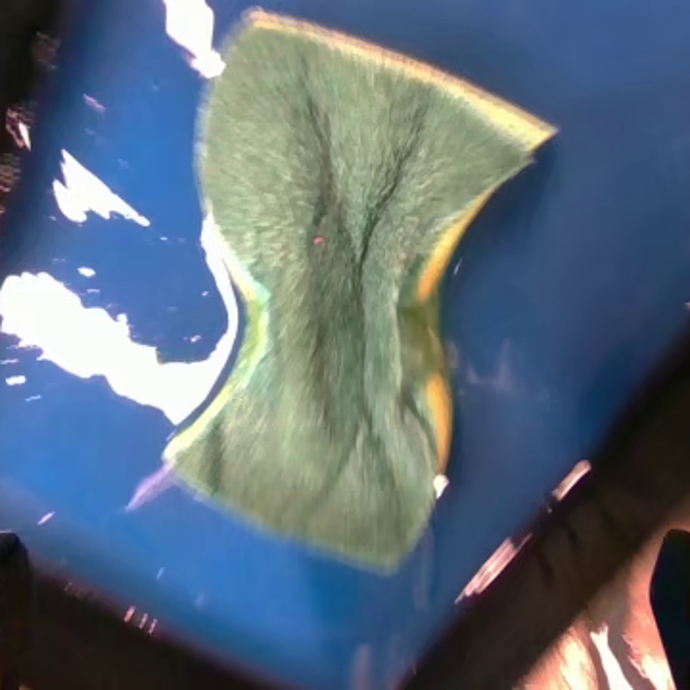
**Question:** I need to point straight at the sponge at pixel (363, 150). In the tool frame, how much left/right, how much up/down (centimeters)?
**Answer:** right by 0.5 cm; up by 5.3 cm

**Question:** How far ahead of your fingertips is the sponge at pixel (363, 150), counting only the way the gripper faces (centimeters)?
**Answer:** 5.9 cm

